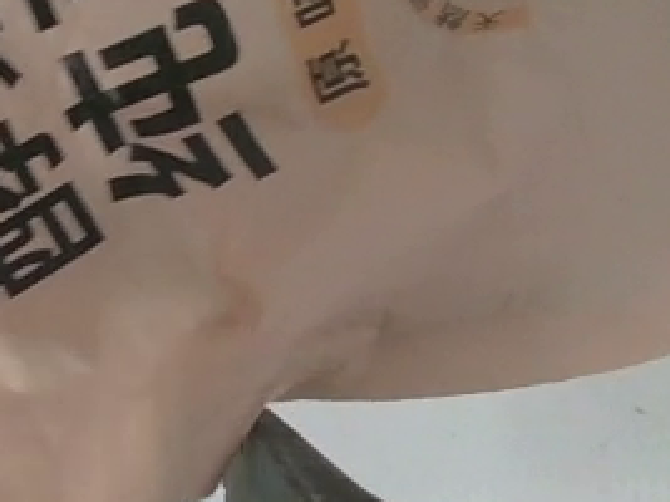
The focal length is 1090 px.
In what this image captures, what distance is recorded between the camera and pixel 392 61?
15.2 cm

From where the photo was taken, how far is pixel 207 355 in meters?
0.138

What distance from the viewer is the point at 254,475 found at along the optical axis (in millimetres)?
125

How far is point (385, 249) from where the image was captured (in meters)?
0.147

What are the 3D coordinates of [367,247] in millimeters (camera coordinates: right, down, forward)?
(3, 0, 146)

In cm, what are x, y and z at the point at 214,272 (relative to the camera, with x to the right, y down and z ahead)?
(-1.6, 0.3, 14.1)

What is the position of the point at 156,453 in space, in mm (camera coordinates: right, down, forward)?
(-23, 26, 137)

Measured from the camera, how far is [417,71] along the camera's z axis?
0.504 ft

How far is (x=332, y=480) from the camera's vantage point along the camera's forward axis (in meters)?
0.114

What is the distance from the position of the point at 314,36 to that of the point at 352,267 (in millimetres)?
31

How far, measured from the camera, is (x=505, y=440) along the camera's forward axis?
0.331 metres

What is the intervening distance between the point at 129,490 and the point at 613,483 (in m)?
0.202

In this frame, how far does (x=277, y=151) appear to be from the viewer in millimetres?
145

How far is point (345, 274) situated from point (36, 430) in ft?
0.149

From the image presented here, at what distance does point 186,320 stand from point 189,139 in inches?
0.94

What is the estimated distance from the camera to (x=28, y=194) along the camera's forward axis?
14.0cm

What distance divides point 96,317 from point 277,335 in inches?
0.92
